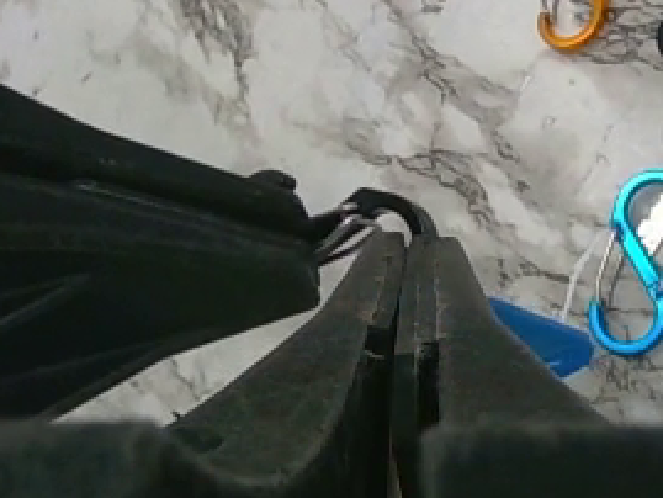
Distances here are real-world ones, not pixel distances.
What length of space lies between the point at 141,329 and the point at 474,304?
76 mm

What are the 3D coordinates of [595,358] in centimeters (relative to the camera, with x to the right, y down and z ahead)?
(7.3, 3.0, 26.6)

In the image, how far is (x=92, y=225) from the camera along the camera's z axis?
0.489ft

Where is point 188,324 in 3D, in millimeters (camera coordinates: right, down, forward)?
(-23, 12, 170)

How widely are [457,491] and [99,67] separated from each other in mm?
434

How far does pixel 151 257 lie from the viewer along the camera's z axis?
0.155 m

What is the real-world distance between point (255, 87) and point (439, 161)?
0.316ft

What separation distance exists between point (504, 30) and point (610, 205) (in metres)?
0.075

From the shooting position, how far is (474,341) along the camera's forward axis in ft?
0.325

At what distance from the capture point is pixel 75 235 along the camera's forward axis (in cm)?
14.8

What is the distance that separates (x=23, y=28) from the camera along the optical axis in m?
0.492

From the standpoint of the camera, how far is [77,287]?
0.515 ft

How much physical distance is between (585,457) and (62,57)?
46.1 centimetres

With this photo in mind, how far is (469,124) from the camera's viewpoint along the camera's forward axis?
0.311 m

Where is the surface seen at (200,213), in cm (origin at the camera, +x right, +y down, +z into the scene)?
(-2.1, -0.6, 16.1)

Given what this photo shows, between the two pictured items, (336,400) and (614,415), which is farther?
(614,415)

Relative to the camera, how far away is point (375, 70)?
13.47 inches

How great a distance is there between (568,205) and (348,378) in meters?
0.204

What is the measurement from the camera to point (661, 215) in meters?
0.262
